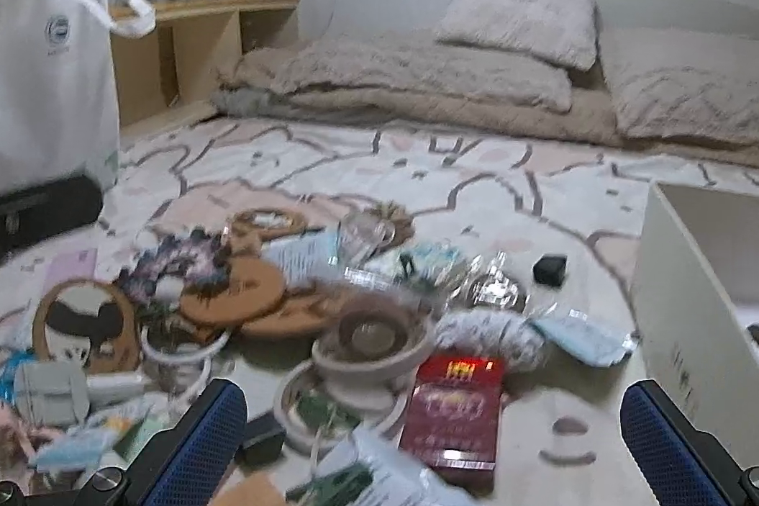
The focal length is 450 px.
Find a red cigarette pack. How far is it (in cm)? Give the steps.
Position in the image: (454, 413)
Opposite edges: (403, 416), (498, 427)
Span in the image = √((498 - 403)² + (427 - 416)²) = 96 px
Real span ≈ 5.5 cm
Distance from the camera = focal length × real span / span in the image = 450 × 5.5 / 96 = 25.8 cm
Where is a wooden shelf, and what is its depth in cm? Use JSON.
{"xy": [195, 50], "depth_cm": 100.6}
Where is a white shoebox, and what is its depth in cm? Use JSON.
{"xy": [684, 330], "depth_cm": 23.6}
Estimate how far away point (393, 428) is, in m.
0.257
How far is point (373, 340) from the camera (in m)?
0.289
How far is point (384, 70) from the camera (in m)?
0.888
